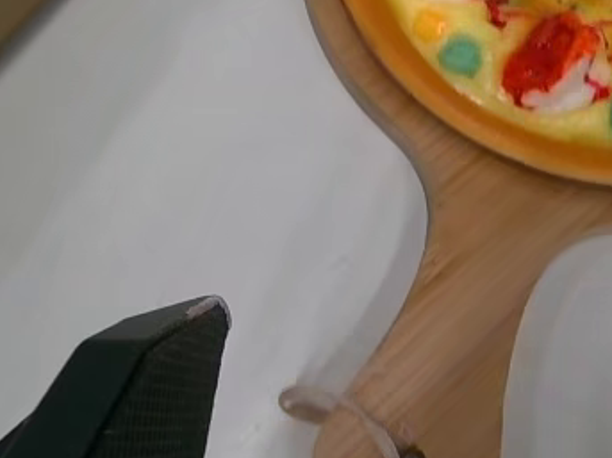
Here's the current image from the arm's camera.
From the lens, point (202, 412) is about 9.5 centimetres away.
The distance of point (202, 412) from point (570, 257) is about 14.7 centimetres.
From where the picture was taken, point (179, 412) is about 8.4 centimetres away.
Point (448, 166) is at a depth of 20.9 centimetres.
